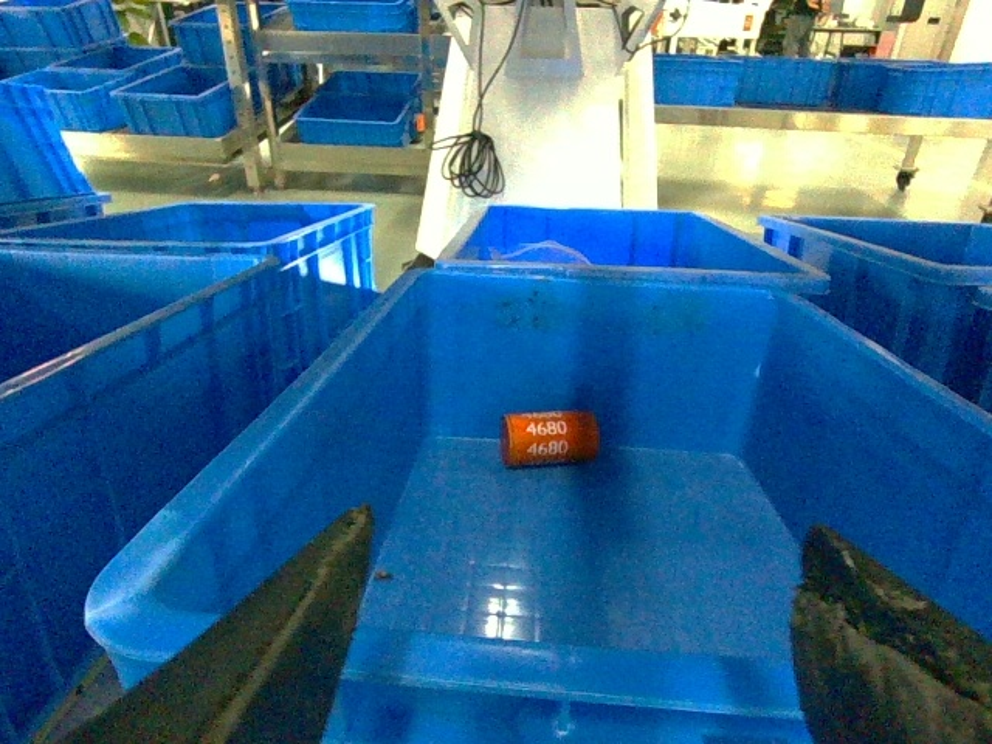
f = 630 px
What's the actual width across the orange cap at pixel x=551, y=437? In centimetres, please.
4.3 centimetres

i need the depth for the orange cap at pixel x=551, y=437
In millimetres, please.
527 millimetres

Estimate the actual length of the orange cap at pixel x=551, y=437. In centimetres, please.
8.5 centimetres

